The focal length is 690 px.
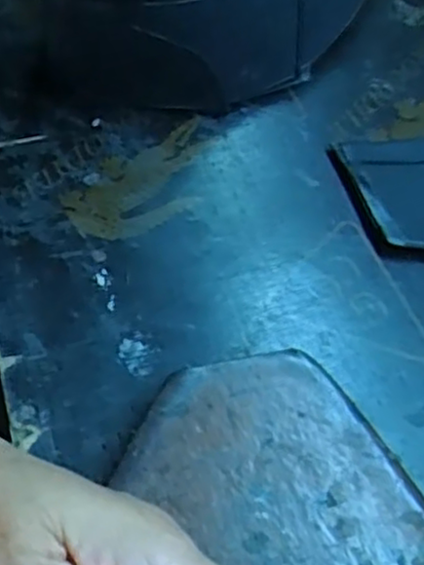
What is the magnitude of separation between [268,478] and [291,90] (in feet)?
0.810

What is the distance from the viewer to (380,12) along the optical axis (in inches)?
19.16

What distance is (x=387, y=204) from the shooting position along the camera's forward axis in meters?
0.399

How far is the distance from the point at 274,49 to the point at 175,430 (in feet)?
0.777

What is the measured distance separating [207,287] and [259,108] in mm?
134

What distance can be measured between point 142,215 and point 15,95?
0.117m

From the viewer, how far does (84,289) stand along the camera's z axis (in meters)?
0.354

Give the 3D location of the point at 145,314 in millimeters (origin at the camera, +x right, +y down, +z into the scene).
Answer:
(-34, 16, 351)

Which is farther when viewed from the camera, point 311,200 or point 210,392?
point 311,200

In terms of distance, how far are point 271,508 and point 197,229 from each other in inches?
5.96

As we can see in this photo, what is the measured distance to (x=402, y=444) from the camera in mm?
342

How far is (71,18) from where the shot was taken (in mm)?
353

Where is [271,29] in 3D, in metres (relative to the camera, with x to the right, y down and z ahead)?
(0.036, -0.150, 0.402)

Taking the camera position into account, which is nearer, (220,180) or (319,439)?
(319,439)

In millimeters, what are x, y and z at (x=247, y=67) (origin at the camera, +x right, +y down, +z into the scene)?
(21, -130, 408)

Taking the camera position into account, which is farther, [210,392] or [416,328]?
[416,328]

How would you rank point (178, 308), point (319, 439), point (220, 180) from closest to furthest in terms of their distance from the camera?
point (319, 439) → point (178, 308) → point (220, 180)

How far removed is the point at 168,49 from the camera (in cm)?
37.2

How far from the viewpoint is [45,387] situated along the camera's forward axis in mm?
326

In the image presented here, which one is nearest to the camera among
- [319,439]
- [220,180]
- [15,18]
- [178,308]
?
[319,439]

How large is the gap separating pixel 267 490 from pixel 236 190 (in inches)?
6.67

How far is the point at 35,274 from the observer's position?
354 millimetres

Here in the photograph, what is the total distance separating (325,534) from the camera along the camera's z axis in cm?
29.7
